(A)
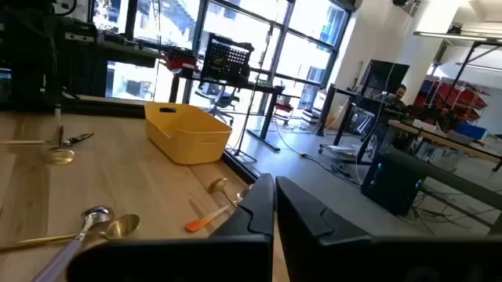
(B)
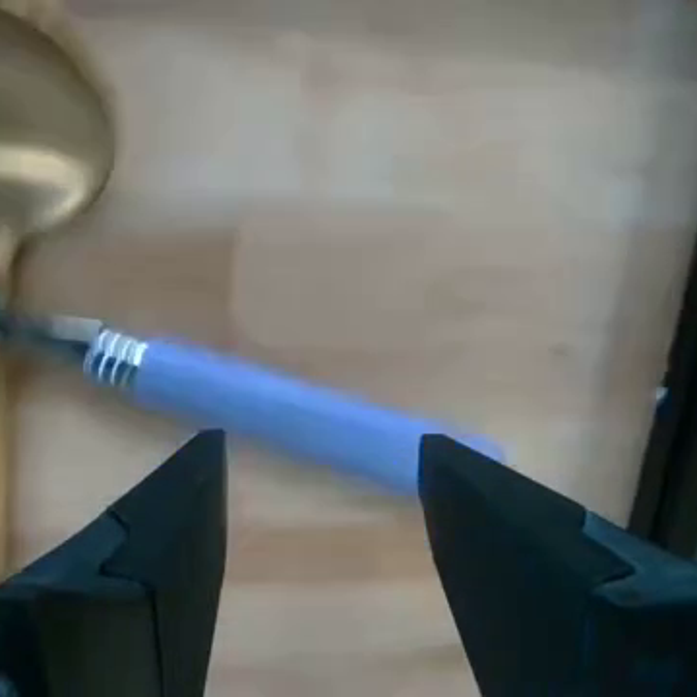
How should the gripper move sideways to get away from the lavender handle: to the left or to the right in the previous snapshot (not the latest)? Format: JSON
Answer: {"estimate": "right"}
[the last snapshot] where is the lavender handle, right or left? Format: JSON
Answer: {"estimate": "left"}
